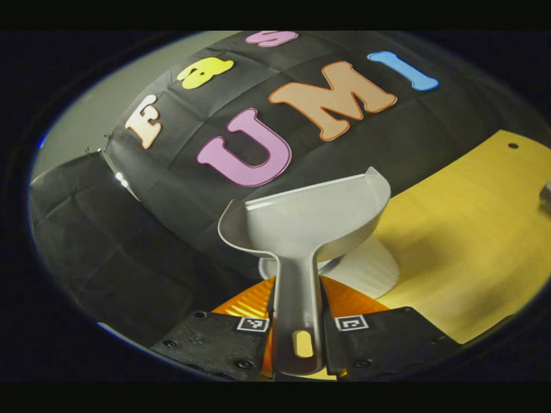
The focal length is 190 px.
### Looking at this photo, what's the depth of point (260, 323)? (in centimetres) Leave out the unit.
6.6

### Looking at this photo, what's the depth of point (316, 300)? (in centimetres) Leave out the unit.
8.6

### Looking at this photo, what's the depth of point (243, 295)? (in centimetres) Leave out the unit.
9.7

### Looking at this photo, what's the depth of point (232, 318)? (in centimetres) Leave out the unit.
6.9

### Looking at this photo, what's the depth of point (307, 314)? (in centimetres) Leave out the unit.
8.8

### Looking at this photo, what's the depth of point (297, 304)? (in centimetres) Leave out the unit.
9.5

